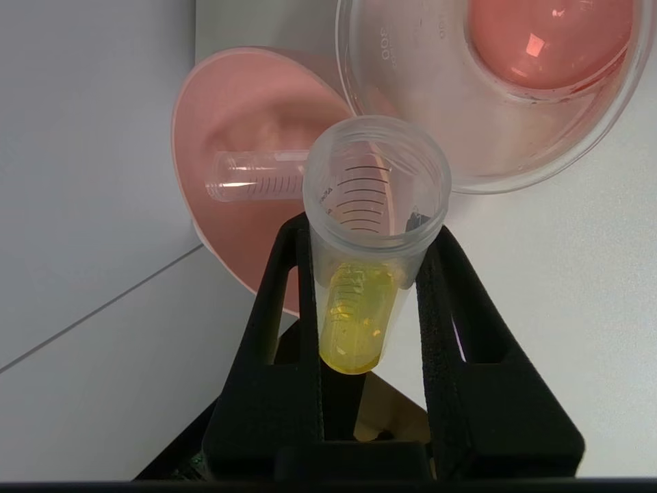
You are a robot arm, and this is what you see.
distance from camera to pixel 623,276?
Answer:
approximately 223 mm
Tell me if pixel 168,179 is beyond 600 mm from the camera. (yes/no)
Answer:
no
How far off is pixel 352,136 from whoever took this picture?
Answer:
approximately 109 mm
